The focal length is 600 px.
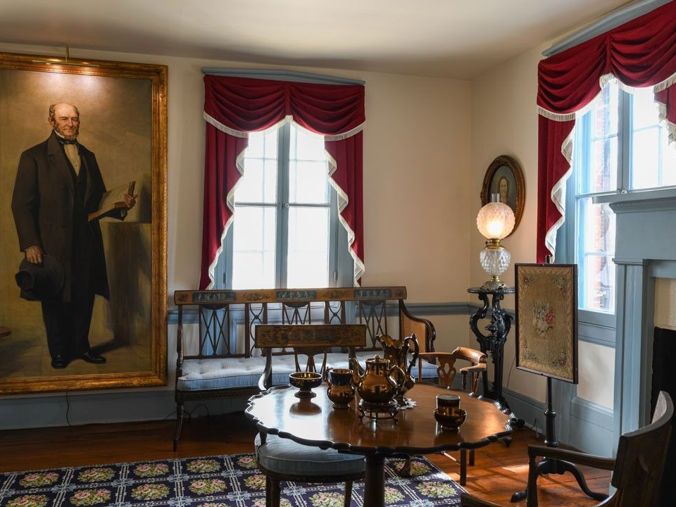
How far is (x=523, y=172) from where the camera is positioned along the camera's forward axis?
519 centimetres

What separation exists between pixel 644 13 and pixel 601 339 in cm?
219

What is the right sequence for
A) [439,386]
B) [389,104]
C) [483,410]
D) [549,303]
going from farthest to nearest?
[389,104]
[549,303]
[439,386]
[483,410]

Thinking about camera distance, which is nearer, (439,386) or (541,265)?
(439,386)

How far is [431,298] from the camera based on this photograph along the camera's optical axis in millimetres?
6012

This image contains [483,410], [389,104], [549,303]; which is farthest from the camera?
[389,104]

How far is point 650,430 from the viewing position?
6.22ft

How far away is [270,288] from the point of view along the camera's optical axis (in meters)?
5.49

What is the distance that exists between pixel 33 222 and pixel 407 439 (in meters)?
3.87

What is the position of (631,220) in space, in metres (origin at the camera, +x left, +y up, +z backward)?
(-1.61, 0.18, -3.37)

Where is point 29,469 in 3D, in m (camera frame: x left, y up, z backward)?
(2.09, -1.46, -3.94)

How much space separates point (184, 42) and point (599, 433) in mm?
4355

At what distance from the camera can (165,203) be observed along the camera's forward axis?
5.13m

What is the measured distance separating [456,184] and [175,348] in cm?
316

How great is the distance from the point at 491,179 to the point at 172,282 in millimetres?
3069

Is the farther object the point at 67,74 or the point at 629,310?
the point at 67,74

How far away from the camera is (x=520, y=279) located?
14.2 feet

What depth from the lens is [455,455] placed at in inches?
176

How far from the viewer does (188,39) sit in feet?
15.7

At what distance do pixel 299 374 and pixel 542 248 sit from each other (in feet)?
8.32

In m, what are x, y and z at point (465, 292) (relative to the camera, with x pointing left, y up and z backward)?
(-1.28, -0.39, -6.10)

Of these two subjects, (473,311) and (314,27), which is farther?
(473,311)

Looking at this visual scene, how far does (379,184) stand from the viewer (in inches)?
230
